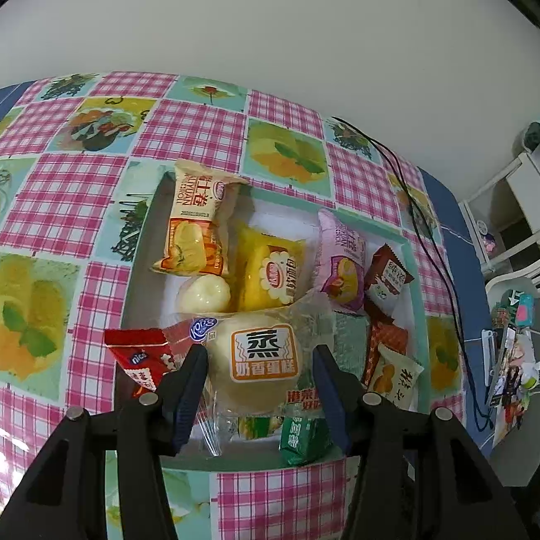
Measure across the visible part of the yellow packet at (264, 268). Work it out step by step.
Real size: about 4.7 cm
Edges: (237, 267), (299, 271)
Apparent size = sqrt((299 - 237)^2 + (271 - 267)^2) = 62 px
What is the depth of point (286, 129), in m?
0.312
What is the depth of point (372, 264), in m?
0.258
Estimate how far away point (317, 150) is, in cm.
31.7
